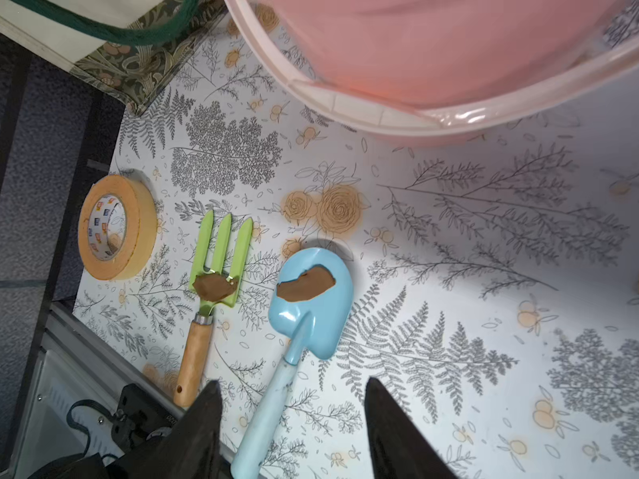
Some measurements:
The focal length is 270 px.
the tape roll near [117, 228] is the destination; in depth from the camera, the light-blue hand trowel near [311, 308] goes farther
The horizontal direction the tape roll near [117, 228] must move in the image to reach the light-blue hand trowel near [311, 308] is right.
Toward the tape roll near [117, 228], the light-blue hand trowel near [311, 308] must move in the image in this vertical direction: up.
